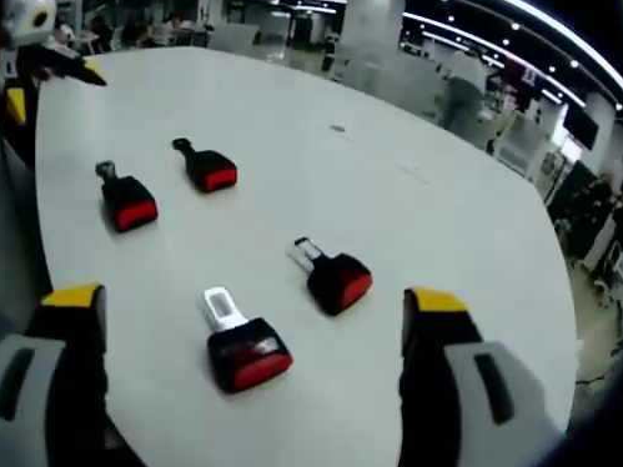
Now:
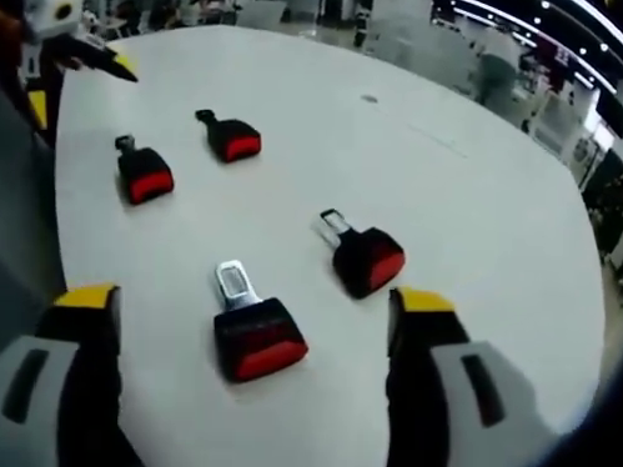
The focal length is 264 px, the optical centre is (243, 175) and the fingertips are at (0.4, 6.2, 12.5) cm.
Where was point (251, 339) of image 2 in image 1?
[242, 355]
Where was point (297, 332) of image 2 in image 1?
[283, 346]
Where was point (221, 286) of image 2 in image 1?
[211, 310]
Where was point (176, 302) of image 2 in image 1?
[169, 325]
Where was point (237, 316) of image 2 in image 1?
[228, 335]
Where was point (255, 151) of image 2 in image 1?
[232, 183]
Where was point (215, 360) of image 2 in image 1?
[210, 375]
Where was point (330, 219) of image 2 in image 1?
[303, 246]
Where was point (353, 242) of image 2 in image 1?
[325, 267]
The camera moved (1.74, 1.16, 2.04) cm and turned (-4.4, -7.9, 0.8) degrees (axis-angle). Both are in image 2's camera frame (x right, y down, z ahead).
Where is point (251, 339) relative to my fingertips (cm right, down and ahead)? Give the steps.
In image 1: (242, 355)
Lens distortion: noticeable, but triangulation still works here
With the camera's turn undone = (242, 355) rotated by (4.4, 7.9, -0.8) degrees = (280, 328)
Shift in x = 280 - 251 = 29 px
Pixels from centre = 280 - 243 = 37 px
Depth = (focal length * move right - pixels from centre * move ahead) / shift = (264 * 1.74 - 37 * 2.04) / 29 = (459.36 - 75.48) / 29 = 383.88 / 29 = 13.2 cm
Right of the camera ≈ 0.5 cm
Down from the camera ≈ 9.6 cm
From the fingertips = (right, down, depth) - fingertips = (0.5, 9.6, 13.2) - (0.4, 6.2, 12.5) = (0.1, 3.4, 0.7) cm
Between the fingers? no
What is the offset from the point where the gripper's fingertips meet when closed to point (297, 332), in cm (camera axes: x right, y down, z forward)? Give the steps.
In image 1: (283, 346)
Lens distortion: noticeable, but triangulation still works here
With the camera's turn undone = (283, 346) rotated by (4.4, 7.9, -0.8) degrees = (321, 322)
Shift in x = 321 - 297 = 24 px
Pixels from centre = 321 - 243 = 78 px
Depth = (focal length * move right - pixels from centre * move ahead) / shift = (264 * 1.74 - 78 * 2.04) / 24 = (459.36 - 159.12) / 24 = 300.24 / 24 = 12.5 cm
Right of the camera ≈ 3.0 cm
Down from the camera ≈ 8.7 cm
From the fingertips = (right, down, depth) - fingertips = (3.0, 8.7, 12.5) - (0.4, 6.2, 12.5) = (2.6, 2.5, 0.0) cm
Between the fingers? no
